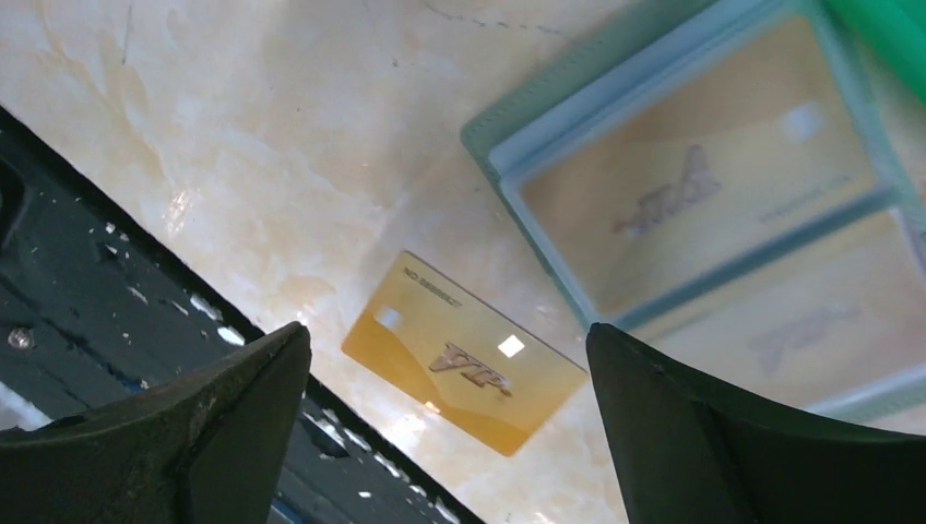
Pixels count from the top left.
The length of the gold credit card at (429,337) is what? Approximately 84 mm.
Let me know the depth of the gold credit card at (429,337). Around 185 mm.
